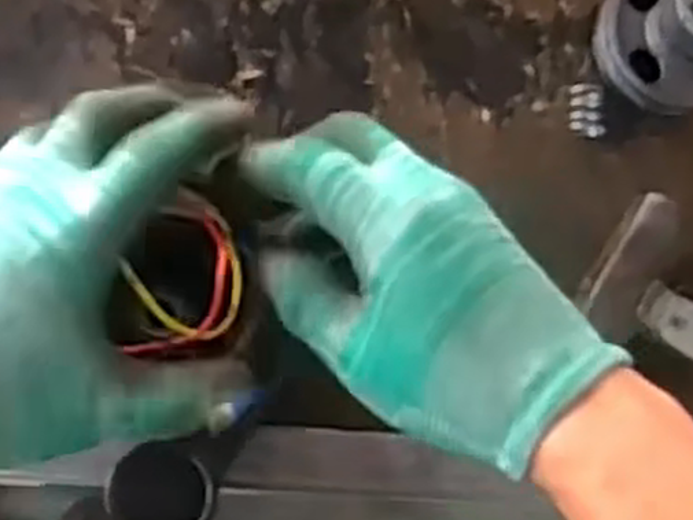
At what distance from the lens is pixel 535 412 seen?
346 mm

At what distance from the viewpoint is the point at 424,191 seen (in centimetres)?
36.6

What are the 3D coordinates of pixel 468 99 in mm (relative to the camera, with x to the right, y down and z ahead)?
(72, -94, 646)

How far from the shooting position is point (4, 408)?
346mm

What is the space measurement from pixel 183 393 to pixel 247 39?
1.013ft

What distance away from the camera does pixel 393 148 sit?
0.394 m

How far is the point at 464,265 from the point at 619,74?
326 mm

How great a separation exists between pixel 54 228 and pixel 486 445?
0.527ft

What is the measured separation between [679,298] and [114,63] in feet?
1.116

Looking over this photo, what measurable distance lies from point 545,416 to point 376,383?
57 mm

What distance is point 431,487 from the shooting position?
0.595 m

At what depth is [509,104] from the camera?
0.649 metres

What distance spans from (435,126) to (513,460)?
1.056 feet

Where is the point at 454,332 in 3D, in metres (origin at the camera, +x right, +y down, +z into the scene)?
(0.035, 0.024, 0.352)

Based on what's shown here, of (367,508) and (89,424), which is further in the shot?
(367,508)

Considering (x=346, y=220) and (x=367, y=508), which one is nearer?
(x=346, y=220)

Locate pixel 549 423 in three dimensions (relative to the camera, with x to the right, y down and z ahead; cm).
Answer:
(6.5, 5.2, 34.6)

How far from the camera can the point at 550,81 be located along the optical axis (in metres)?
0.652

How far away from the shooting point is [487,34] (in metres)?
0.654

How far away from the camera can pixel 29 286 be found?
352 millimetres
